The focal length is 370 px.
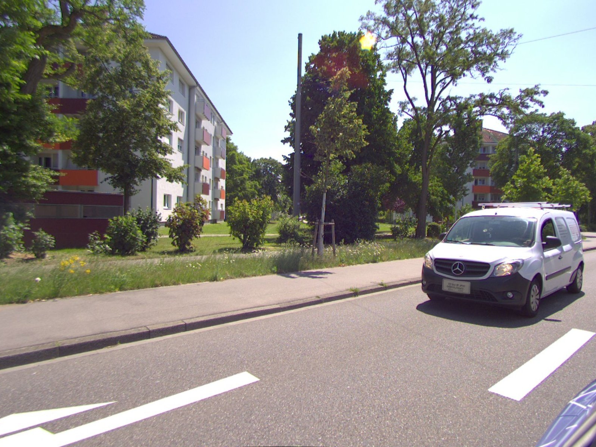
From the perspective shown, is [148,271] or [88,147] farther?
[88,147]

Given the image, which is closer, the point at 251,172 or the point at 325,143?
the point at 325,143

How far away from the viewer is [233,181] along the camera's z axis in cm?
6936

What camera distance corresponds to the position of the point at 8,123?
1011cm

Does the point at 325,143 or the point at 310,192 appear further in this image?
the point at 310,192

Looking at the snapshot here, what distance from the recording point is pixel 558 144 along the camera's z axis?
4292 centimetres

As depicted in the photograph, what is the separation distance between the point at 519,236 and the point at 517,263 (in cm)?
67

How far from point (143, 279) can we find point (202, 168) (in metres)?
34.1

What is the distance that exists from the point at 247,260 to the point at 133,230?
173 inches

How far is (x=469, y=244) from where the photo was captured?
6.70 m

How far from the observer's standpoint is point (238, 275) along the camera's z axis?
28.4 ft

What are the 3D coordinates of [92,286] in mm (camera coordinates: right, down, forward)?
(-3775, 1116, 6656)

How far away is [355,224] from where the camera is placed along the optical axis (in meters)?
18.3

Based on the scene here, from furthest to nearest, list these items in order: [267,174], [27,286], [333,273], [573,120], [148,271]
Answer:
[267,174], [573,120], [333,273], [148,271], [27,286]

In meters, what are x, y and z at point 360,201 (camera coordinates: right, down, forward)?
(3.08, -1.04, 18.33)

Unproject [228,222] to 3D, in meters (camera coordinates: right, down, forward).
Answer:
(-2.64, -0.04, 14.00)

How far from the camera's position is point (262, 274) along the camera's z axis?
29.6 ft

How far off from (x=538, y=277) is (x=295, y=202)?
55.9ft

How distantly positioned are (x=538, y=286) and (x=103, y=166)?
62.2 ft

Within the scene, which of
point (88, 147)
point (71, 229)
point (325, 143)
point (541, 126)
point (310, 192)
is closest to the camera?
point (325, 143)

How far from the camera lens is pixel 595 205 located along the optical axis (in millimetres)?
56814

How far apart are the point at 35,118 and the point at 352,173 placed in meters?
14.3

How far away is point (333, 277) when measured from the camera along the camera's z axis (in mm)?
8834
